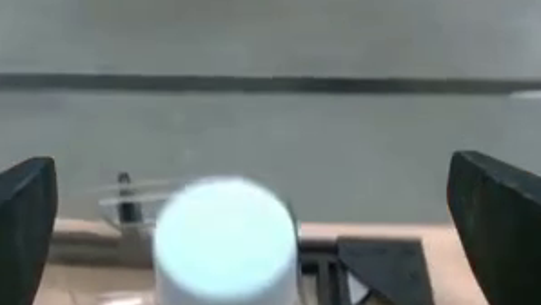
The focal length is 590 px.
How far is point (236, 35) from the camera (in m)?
2.052
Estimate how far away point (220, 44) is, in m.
2.020
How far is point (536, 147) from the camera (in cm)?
162.6
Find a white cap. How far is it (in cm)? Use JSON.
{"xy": [224, 229], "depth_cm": 12.2}
